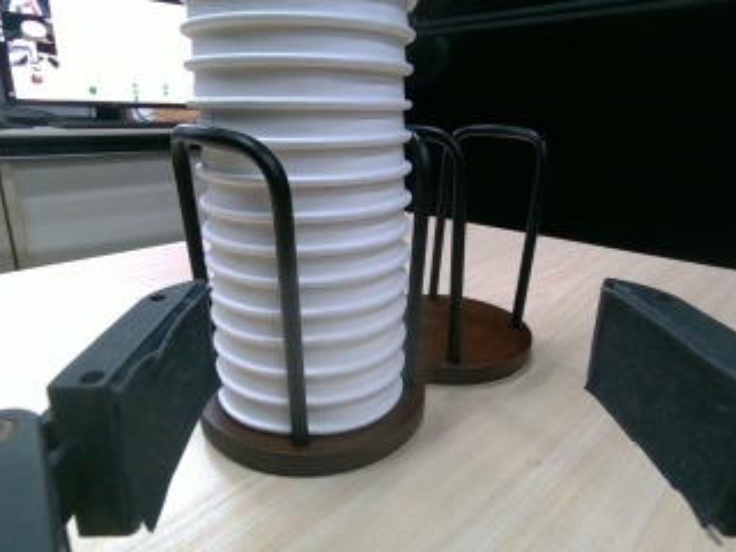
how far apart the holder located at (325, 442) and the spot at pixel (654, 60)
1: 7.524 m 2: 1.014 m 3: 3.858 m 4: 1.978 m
2
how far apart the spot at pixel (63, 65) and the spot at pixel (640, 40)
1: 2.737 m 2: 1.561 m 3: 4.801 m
2
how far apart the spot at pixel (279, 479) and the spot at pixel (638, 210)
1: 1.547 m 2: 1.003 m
2
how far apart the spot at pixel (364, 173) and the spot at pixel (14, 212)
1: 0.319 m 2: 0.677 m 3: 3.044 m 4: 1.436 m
4
